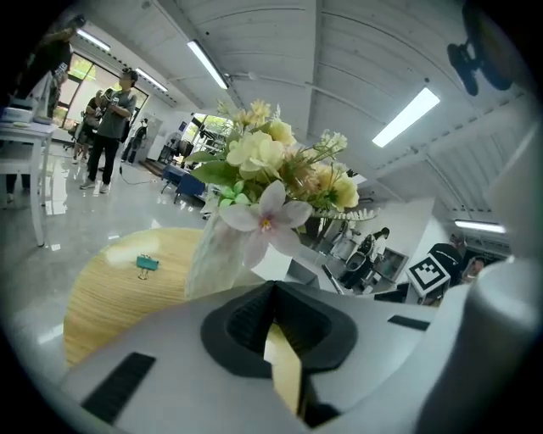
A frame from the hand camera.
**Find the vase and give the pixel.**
(219, 255)

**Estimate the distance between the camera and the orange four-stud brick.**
Orange four-stud brick not found.

